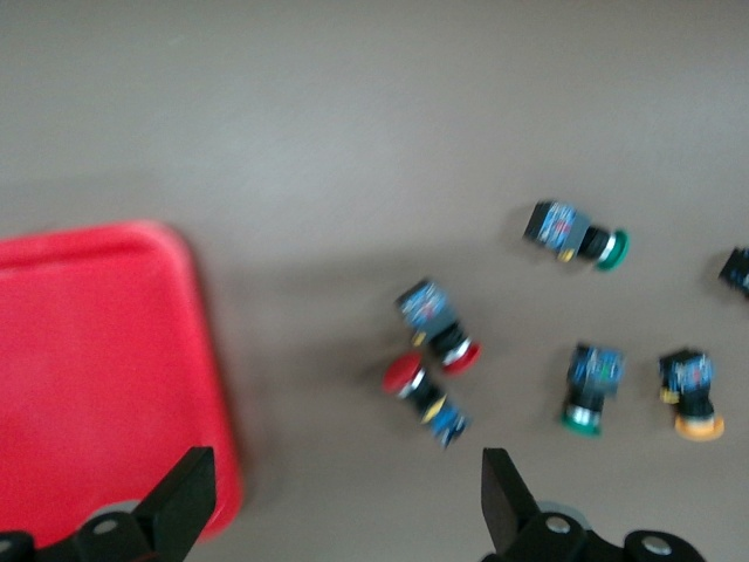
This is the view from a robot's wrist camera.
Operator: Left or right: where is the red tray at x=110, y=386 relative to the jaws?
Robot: left
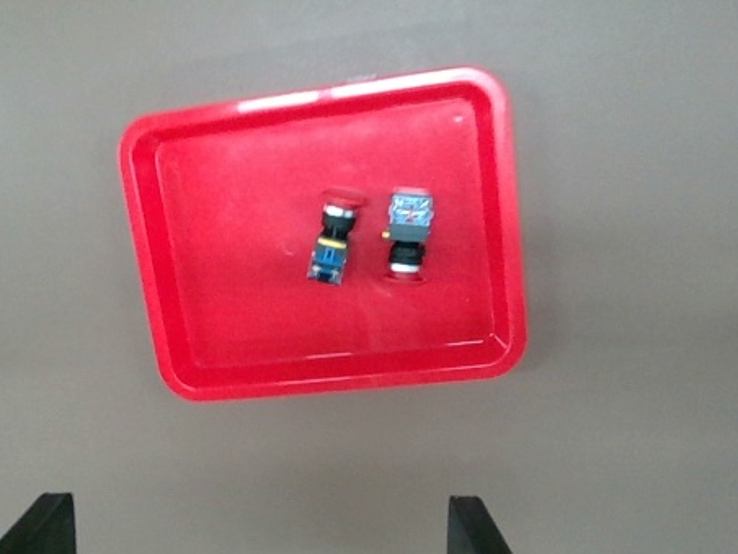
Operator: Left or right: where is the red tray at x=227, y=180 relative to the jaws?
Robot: left
